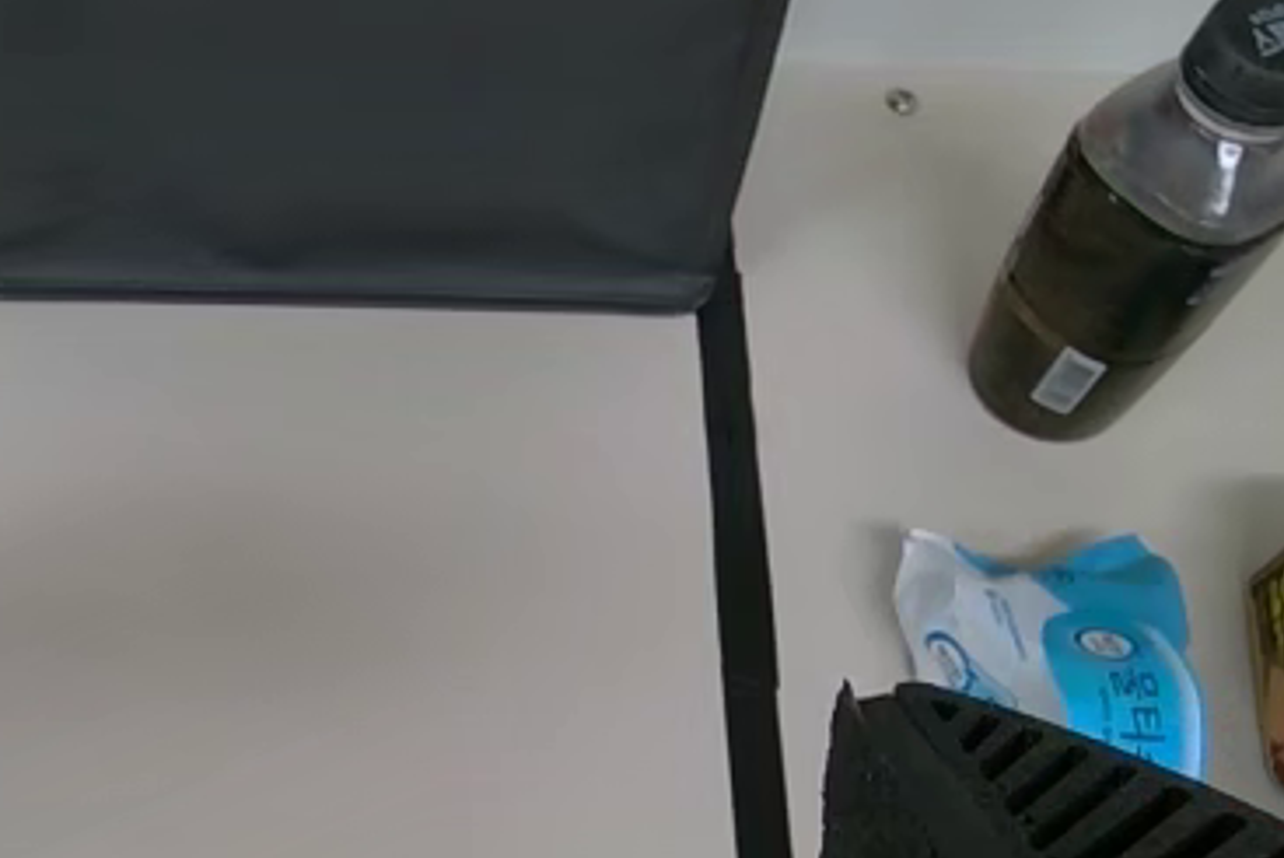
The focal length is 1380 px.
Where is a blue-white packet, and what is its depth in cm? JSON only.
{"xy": [1061, 642], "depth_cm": 43.1}
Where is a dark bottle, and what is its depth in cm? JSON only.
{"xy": [1135, 239], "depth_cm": 43.5}
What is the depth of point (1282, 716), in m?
0.468
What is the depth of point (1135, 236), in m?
0.434
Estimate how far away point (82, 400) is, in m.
0.524
